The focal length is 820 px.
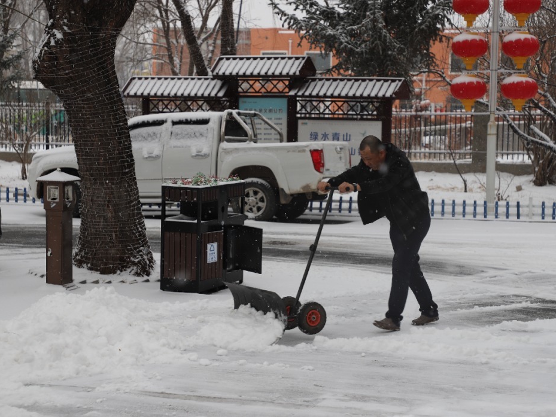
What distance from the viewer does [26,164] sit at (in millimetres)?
26163

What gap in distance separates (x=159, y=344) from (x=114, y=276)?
9.90 feet

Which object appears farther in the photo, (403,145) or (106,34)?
(403,145)

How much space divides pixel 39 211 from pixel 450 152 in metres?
11.4

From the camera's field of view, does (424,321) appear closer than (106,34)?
Yes

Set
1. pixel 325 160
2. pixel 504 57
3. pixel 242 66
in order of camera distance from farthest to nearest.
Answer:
pixel 504 57 > pixel 242 66 > pixel 325 160

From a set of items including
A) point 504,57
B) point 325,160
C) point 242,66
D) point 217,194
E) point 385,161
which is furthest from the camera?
point 504,57

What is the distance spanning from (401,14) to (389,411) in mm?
19040

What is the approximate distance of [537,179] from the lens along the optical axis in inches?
877

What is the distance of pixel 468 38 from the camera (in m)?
14.7

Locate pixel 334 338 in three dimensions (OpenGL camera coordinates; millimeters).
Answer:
(486, -1116, -7052)

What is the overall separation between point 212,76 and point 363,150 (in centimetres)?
1275

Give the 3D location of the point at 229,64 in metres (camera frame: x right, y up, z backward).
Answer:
(-1.12, 3.33, -19.07)

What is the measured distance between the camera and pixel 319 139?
59.8ft

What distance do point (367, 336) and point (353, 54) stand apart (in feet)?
53.7

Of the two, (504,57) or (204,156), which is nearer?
(204,156)

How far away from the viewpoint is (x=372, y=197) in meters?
7.32

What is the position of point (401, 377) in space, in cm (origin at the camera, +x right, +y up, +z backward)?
(90, -122, -596)

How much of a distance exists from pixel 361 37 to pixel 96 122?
47.3 feet

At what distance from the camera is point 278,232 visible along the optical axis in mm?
14266

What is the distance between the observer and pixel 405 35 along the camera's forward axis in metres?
23.0

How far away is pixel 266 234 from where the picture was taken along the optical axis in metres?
13.9

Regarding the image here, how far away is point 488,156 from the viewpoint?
56.7 feet
